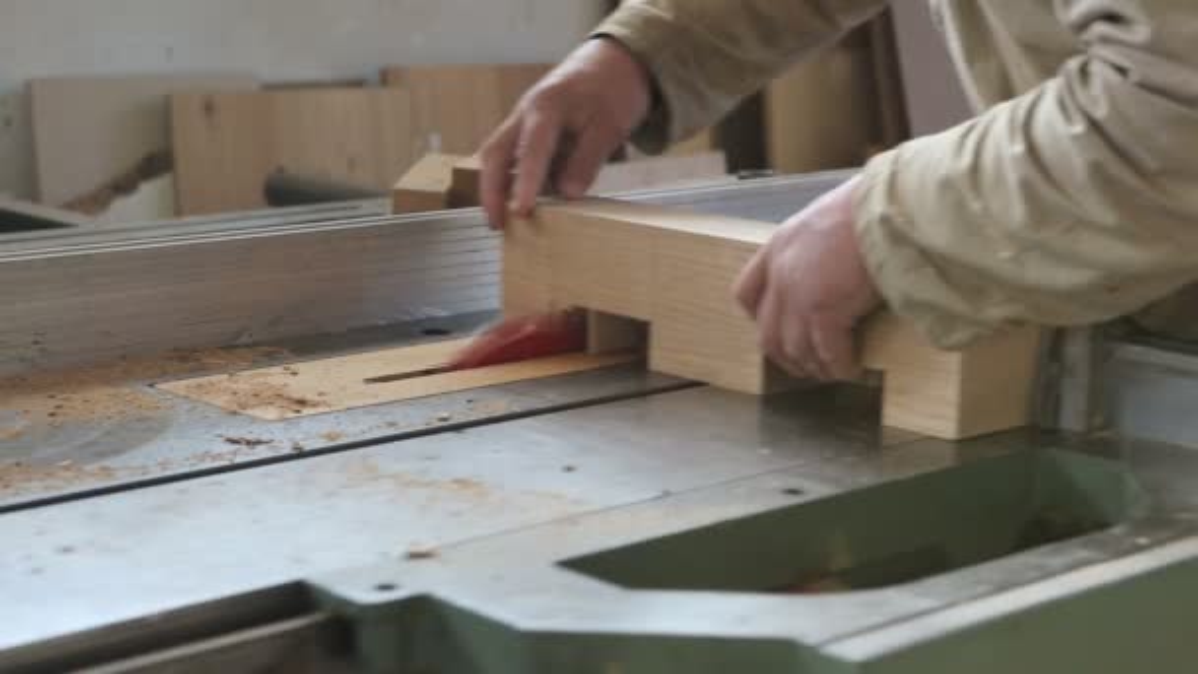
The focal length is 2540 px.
Can I get the width of the wooden workpiece seen at column 720, row 334 (centimetres)? No need to be exact. 12
What distance separates the wooden workpiece seen at column 720, row 334 from the camera (centimetres)? No need to be exact. 174
